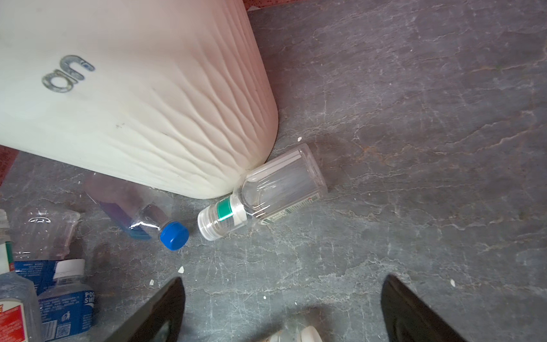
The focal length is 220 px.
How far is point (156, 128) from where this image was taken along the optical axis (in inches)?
6.46

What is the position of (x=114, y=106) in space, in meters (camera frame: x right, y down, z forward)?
(-0.096, -0.037, 0.134)

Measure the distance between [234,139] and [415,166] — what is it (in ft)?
0.723

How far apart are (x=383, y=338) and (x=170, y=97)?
0.940 feet

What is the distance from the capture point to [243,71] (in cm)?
20.6

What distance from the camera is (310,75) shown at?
35.0cm

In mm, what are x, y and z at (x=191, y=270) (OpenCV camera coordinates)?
(-112, 127, 306)

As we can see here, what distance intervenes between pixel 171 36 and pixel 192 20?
1.8cm

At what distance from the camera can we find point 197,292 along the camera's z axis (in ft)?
0.965

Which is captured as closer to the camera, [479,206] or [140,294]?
[479,206]

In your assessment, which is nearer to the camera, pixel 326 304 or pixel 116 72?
pixel 116 72

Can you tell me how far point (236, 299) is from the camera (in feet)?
0.909

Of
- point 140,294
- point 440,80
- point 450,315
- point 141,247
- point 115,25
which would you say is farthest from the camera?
point 141,247

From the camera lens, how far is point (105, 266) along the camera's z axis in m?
0.349

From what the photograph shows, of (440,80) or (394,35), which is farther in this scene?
(394,35)

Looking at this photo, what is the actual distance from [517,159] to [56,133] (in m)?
0.416

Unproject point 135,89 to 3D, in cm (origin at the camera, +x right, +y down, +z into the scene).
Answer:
(-8.4, -4.7, 13.3)

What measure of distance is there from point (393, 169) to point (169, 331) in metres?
0.271

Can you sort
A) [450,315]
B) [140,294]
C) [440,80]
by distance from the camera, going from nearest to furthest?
[450,315] → [440,80] → [140,294]

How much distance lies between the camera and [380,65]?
0.319 meters

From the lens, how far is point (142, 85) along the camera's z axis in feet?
0.442

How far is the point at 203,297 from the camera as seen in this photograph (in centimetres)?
29.0

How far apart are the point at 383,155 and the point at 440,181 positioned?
6.8cm
